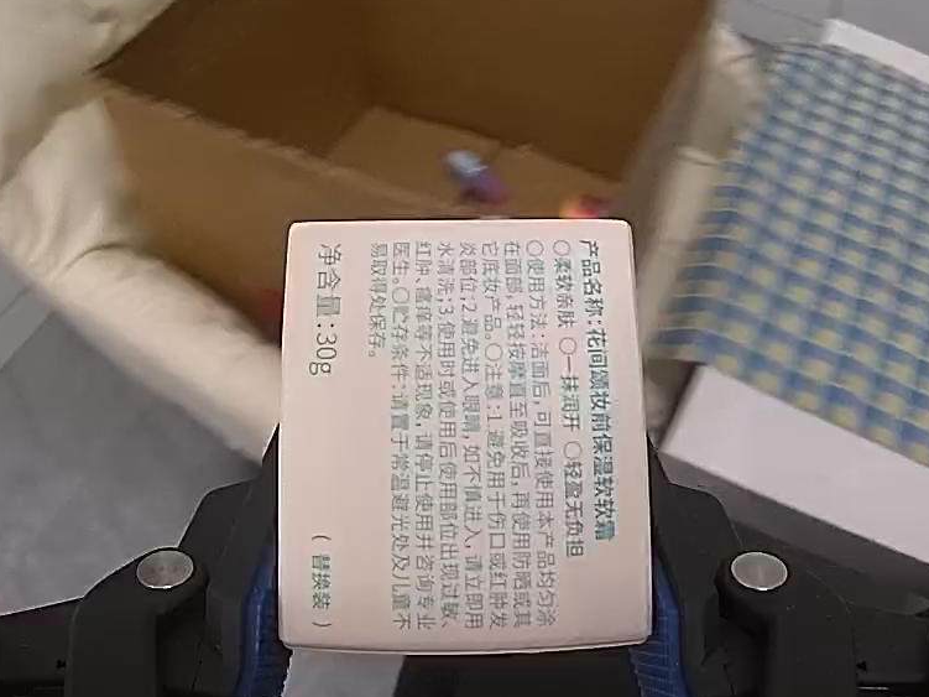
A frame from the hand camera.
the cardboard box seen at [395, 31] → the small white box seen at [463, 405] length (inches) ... 22.8
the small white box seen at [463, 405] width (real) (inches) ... 1.6
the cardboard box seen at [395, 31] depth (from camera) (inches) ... 24.7
